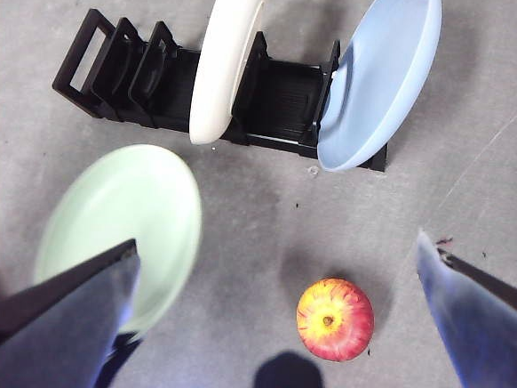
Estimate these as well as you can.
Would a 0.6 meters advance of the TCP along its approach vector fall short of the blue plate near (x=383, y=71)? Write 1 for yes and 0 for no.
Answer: 0
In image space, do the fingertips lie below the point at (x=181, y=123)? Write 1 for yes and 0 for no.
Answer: 1.
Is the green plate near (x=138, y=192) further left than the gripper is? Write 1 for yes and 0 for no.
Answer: 1
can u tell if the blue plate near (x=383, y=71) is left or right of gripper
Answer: From what I can see, right.
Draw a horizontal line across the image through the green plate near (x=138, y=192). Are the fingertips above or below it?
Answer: In the image, the fingertips are below the green plate near (x=138, y=192).
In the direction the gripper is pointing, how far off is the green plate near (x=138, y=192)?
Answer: About 30.1 centimeters along the axis.
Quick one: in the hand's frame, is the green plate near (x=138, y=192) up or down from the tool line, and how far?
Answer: Shift 11.3 centimeters down.
